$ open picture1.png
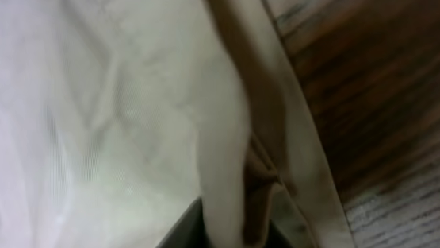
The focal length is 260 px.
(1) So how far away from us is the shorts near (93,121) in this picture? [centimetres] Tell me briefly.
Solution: Around 11.5 centimetres.
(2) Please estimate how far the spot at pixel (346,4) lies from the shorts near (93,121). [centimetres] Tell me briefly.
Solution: Around 10.6 centimetres.
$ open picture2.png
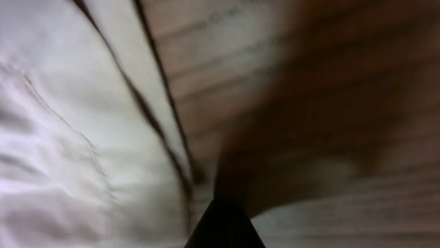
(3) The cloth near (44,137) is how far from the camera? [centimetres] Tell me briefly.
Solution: 9.7 centimetres, roughly.
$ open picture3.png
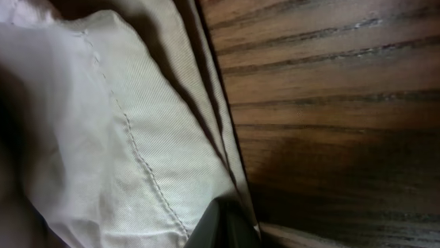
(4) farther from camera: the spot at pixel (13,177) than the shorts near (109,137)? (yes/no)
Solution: Yes
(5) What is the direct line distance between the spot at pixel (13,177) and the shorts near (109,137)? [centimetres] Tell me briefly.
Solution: Roughly 8.4 centimetres.
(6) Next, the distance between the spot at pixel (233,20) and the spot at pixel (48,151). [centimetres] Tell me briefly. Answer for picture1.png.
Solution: ~11.8 centimetres
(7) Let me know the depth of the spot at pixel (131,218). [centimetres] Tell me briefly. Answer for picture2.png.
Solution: Looks like 10.6 centimetres.
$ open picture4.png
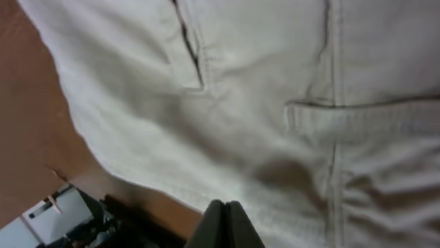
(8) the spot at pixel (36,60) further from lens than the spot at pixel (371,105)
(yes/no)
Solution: Yes
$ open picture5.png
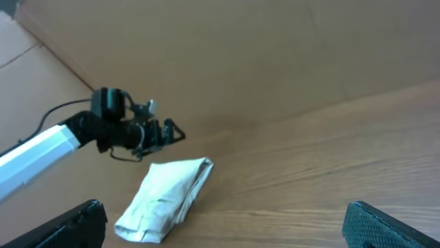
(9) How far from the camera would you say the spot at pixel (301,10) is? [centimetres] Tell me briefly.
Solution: Approximately 64.6 centimetres.
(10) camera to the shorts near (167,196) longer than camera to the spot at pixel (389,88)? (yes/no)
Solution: Yes
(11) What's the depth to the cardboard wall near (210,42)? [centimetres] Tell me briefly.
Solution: 78.9 centimetres, roughly.
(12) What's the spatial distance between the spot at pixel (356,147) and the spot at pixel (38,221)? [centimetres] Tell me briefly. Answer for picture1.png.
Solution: Around 17.9 centimetres.
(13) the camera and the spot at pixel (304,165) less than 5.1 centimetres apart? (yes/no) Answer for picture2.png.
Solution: No
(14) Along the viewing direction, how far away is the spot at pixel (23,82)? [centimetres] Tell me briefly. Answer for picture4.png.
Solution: Roughly 58.1 centimetres from the viewpoint.
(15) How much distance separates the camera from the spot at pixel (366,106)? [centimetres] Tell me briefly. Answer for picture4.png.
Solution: 8.6 centimetres, roughly.
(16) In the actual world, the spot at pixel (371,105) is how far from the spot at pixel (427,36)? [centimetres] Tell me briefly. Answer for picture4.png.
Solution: About 2.5 centimetres.
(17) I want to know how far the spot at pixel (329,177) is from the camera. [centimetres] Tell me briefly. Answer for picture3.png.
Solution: It's roughly 6.6 centimetres from the lens.
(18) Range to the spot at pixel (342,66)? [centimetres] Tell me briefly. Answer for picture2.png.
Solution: It's 6.5 centimetres away.
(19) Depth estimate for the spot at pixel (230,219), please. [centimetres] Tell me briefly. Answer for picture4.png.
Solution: It's about 7.6 centimetres away.
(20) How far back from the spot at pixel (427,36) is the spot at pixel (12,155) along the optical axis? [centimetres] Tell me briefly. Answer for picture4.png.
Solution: Estimated 70.9 centimetres.
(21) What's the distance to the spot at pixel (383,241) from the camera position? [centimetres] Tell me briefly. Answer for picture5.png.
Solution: Around 7.3 centimetres.
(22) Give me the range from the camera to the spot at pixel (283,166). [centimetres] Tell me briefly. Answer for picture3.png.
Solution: Close to 7.3 centimetres.
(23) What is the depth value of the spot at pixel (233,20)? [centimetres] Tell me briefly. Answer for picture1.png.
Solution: Around 8.0 centimetres.
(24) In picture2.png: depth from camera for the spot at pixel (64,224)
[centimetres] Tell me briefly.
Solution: It's roughly 11.7 centimetres from the lens.
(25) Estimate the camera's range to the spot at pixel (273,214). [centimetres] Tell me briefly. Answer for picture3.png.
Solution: About 8.4 centimetres from the camera.
